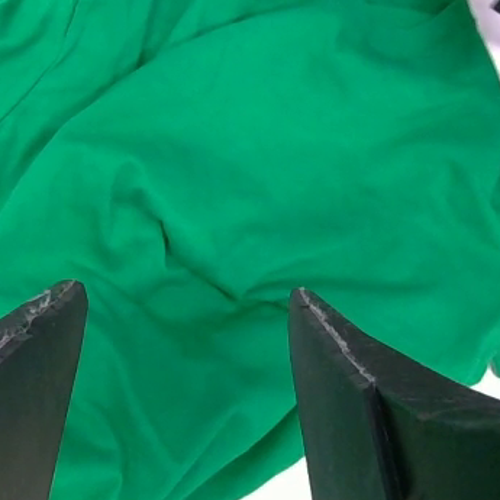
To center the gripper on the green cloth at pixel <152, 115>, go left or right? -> left
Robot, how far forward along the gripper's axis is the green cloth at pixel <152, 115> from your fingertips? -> 14.9 cm
